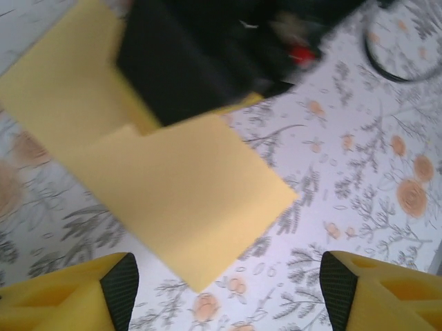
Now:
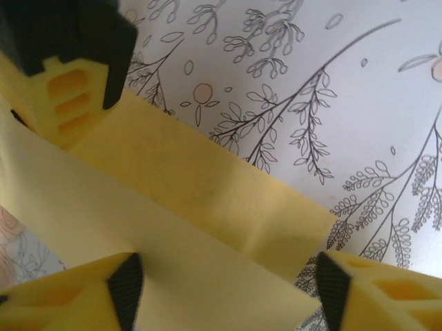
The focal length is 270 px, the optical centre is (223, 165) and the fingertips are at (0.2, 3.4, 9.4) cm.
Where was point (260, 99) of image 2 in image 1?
[252, 133]
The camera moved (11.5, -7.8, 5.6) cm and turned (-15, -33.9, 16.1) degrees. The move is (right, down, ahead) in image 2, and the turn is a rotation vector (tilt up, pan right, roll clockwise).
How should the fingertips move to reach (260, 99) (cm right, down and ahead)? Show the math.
In image 1: (252, 133)
Lens distortion: small
With the camera's turn undone = (252, 133) rotated by (15, 33.9, -16.1) degrees = (431, -4)
Parallax in x = 431 - 260 = 171 px
Pixels from centre = 431 - 223 = 208 px
Depth = (focal length * move right - pixels from centre * move ahead) / parallax = (270 * 11.5 - 208 * 5.6) / 171 = (3105 - 1164.8) / 171 = 1940.2 / 171 = 11.3 cm
Right of the camera = (x - centre x) * depth / focal length = (260 - 223) * 11.3 / 270 = 1.5 cm
Down from the camera = (y - centre y) * depth / focal length = (99 - 165) * 11.3 / 270 = -2.8 cm
From the fingertips = (right, down, depth) - fingertips = (1.5, -2.8, 11.3) - (0.2, 3.4, 9.4) = (1.3, -6.2, 1.9) cm
If I closed now, would that point be between the fingertips? no
